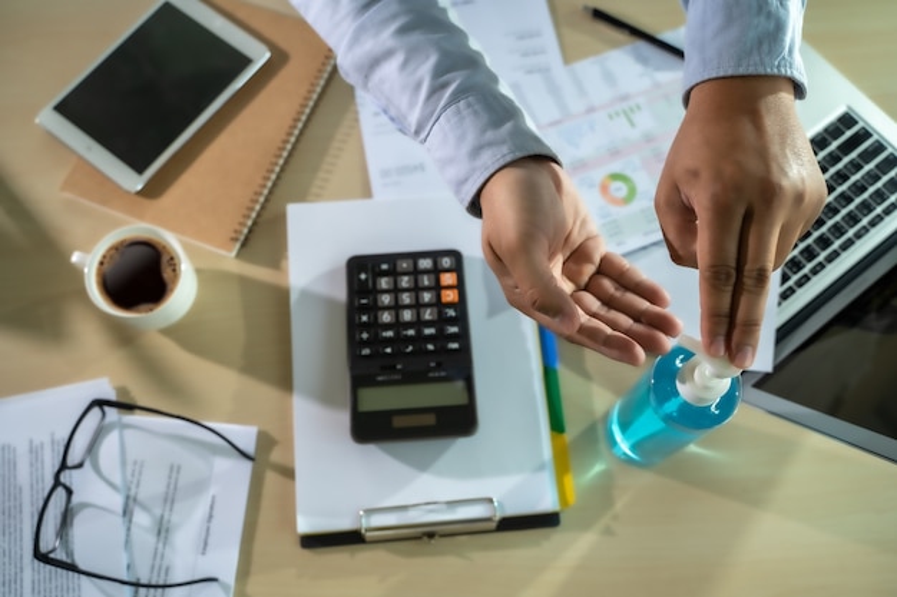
the eyeglasses near (x=63, y=493) width: 14.2 cm
width (the shirt cuff near (x=480, y=143)): 7.9 cm
the calculator near (x=409, y=347) width across: 9.9 cm
the clipboard near (x=410, y=468) width: 20.9 cm
estimated width of the hand sanitizer bottle near (x=674, y=404): 6.3 cm
larger by longest dimension, the metal clipboard clip near (x=429, y=520) vs the calculator near (x=409, y=347): the calculator
